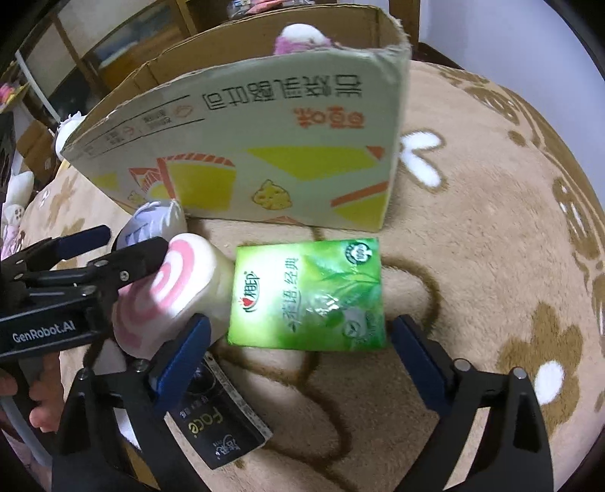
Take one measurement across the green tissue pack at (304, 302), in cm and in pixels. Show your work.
Actual span ≈ 4.9 cm
Opposite edges: (301, 243), (307, 350)
Span in pixels = √((307 - 301)² + (350 - 243)²) = 107 px
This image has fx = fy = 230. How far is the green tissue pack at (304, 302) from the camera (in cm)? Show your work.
Depth = focal length · actual span / span in pixels = 230 · 4.9 / 107 = 10.5 cm
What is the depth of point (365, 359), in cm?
11.1
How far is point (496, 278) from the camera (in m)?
0.11
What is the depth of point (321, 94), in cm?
6.1
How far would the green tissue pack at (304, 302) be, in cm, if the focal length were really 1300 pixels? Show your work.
Depth = focal length · actual span / span in pixels = 1300 · 4.9 / 107 = 59.5 cm
